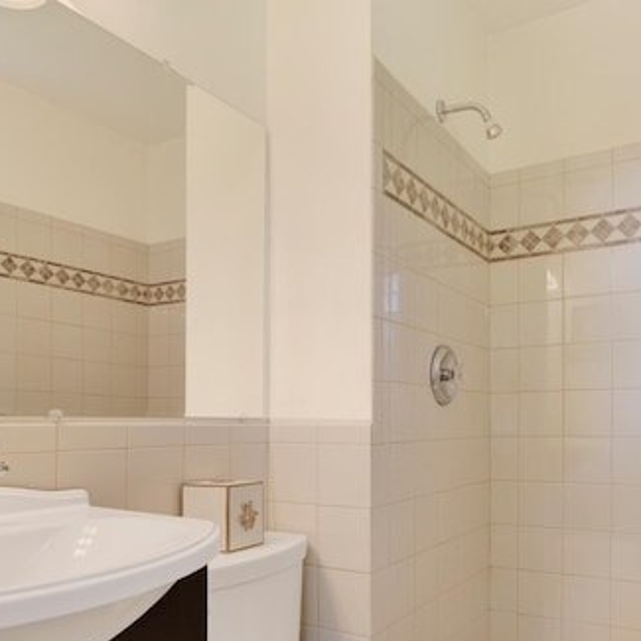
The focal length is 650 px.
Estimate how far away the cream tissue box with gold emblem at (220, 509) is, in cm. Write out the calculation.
Opposite edges: (181, 513), (264, 513)
Real size ≈ 18.6 cm
Size in pixels = 264 - 181 = 83 px
Depth = focal length * real size / size in pixels = 650 * 18.6 / 83 = 145.7 cm
